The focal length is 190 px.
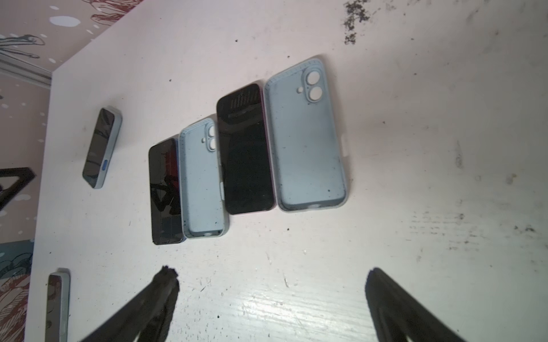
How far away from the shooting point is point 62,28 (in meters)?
0.463

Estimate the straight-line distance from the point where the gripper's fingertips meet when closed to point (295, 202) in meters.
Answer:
0.122

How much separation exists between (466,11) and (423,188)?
0.476 feet

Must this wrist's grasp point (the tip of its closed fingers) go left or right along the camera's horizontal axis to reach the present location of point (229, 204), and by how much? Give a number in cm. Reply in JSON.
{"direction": "left", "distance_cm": 5.4}

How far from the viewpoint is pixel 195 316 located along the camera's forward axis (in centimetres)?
25.5

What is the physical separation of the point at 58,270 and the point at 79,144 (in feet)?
0.891

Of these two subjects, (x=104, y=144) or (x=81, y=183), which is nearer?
(x=104, y=144)

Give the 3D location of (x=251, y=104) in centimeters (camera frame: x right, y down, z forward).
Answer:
(-2.7, -7.5, 24.1)

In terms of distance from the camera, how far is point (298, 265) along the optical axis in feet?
0.666

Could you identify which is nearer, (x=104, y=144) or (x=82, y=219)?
(x=104, y=144)

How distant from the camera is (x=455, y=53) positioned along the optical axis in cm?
16.3

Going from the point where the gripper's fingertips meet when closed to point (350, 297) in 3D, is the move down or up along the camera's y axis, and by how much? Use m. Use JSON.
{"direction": "down", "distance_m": 0.062}

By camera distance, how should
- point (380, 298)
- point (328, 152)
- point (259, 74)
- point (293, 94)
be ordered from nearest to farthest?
point (380, 298) < point (328, 152) < point (293, 94) < point (259, 74)

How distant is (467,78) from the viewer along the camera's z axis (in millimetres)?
158

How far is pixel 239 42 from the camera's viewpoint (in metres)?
0.270

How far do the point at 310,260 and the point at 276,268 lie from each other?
0.041m

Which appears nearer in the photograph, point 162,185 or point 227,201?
point 227,201

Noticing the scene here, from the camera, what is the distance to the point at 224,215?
0.804 ft

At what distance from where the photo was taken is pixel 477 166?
149 mm

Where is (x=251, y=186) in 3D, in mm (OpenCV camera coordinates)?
(-26, 21, 231)

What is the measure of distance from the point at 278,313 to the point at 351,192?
0.145 metres

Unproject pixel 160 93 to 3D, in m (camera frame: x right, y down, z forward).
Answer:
(-0.197, -0.122, 0.337)

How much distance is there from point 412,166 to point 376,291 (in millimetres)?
124

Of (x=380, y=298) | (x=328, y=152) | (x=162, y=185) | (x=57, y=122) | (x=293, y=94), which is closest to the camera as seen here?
(x=380, y=298)

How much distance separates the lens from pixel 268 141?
9.06 inches

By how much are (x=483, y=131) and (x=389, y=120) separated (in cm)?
6.5

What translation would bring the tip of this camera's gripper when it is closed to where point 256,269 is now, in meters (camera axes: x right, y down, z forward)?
(-0.019, 0.060, 0.130)
